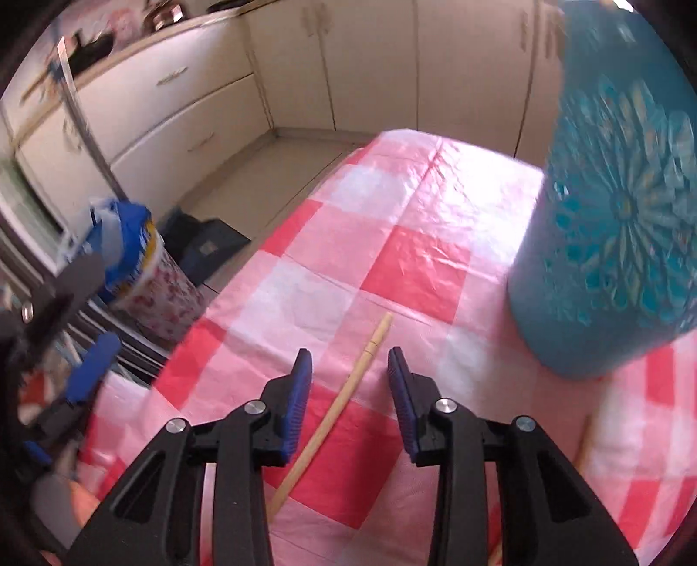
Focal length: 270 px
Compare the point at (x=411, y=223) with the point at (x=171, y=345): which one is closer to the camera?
The point at (x=411, y=223)
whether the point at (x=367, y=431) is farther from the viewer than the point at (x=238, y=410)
Yes
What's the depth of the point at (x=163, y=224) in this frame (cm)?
58.8 centimetres
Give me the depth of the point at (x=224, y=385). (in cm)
12.3 centimetres
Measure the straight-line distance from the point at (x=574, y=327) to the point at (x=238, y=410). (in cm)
13.4 centimetres
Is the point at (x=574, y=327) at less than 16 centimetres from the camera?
Yes
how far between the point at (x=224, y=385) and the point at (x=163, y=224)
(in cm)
68.8 centimetres
